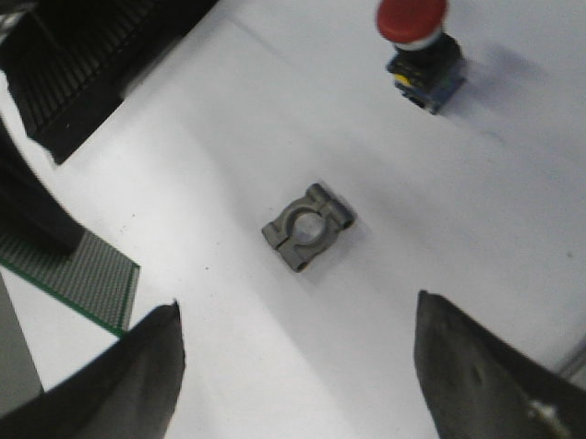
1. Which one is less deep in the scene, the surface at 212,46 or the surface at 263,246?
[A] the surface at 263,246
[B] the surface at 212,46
[A] the surface at 263,246
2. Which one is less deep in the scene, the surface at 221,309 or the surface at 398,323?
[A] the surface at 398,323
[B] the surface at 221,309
[A] the surface at 398,323
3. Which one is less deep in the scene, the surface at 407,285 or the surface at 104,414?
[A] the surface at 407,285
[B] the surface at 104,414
[B] the surface at 104,414
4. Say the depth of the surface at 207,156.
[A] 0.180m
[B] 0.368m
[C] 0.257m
[B] 0.368m
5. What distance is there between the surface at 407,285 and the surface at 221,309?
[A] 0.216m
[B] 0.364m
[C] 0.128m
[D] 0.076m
[C] 0.128m
